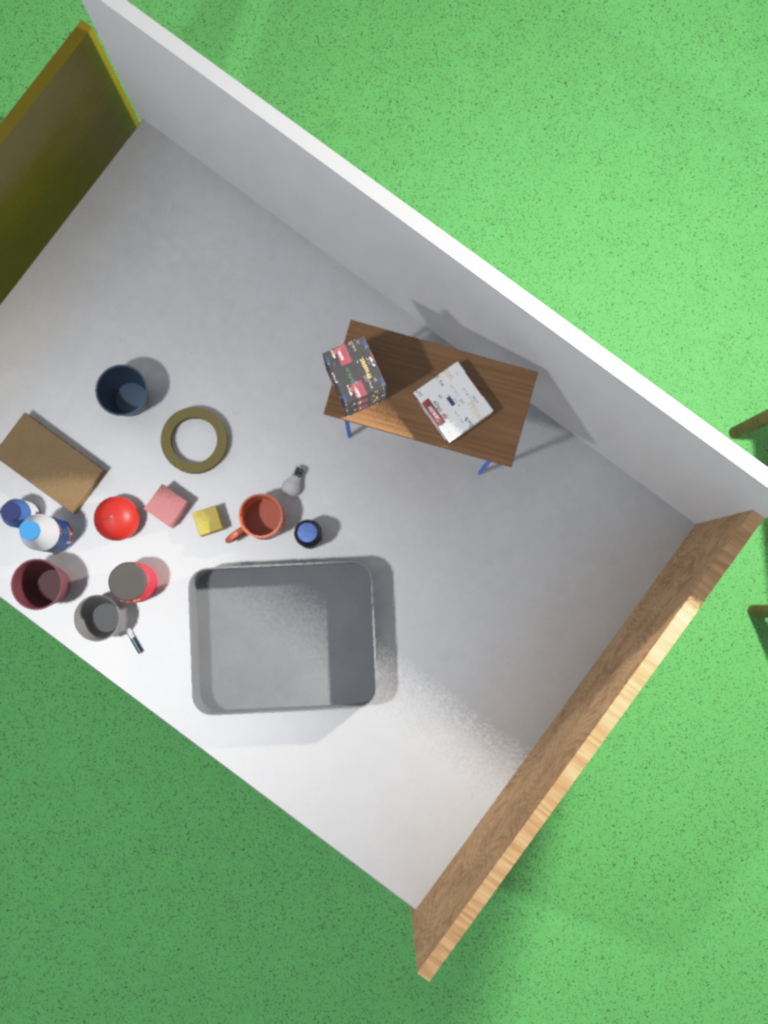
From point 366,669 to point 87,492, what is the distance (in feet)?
1.76

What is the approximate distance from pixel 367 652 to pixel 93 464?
0.54 meters

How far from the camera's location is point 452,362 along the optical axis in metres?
1.93

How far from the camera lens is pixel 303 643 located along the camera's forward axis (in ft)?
7.23

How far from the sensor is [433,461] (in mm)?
2227

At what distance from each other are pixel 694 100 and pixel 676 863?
1.63 metres

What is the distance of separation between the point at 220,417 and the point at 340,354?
18.95 inches

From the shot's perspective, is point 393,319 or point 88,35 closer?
point 88,35

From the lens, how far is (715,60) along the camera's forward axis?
2.92m

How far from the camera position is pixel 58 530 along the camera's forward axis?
6.901 ft

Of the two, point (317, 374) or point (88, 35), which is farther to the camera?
point (317, 374)

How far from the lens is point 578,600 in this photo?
2.21 meters

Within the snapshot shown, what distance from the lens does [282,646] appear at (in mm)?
2203

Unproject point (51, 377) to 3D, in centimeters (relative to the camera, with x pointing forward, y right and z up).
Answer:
(223.5, -55.1, 22.3)

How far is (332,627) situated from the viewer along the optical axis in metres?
2.21

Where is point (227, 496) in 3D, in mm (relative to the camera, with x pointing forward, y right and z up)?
(2222, -258, 26)
